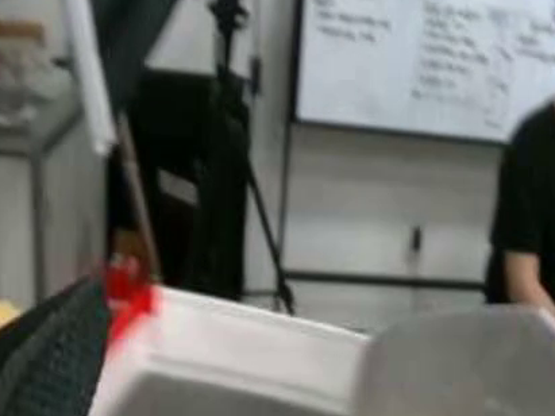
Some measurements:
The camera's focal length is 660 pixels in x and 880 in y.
the surface at (415, 52) depth - 2.36m
spatial distance the surface at (47, 35) to the surface at (401, 235) - 1.45m
lens-to-surface at (303, 199) distance - 2.64m
the surface at (338, 108) z distance from camera - 2.39m
